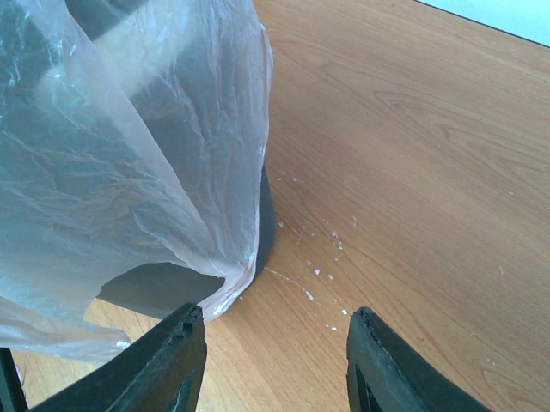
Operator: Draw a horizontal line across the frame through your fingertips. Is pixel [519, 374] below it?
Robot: yes
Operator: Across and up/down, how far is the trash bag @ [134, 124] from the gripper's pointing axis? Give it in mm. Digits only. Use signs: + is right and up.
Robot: (-55, 41)
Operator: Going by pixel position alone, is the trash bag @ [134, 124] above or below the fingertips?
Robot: above
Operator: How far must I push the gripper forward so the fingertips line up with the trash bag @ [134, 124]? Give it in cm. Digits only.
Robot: 6
